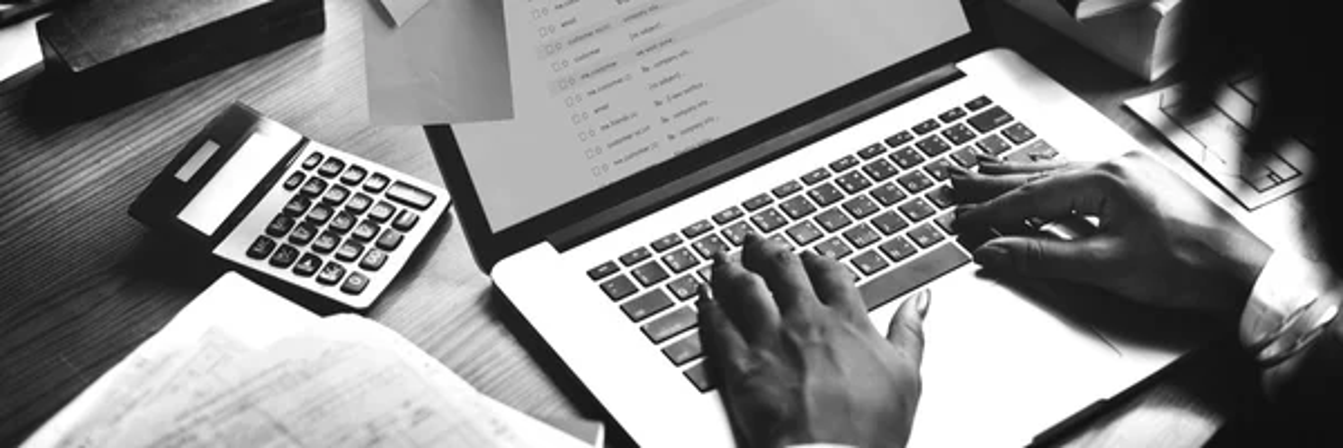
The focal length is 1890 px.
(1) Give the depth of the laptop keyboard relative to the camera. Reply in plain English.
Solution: I'd say 1.092 metres.
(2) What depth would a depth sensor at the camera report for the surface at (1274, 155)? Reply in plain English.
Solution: It's roughly 1.134 metres from the lens.
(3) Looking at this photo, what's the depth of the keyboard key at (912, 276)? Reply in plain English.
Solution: Roughly 1.064 metres from the viewpoint.
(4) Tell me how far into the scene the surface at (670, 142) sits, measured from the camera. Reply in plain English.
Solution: It's about 1.083 metres away.
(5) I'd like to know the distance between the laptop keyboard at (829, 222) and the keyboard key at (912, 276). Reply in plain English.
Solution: Estimated: 0.060 metres.
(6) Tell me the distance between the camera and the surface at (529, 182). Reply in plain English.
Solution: Its depth is about 1.053 metres.
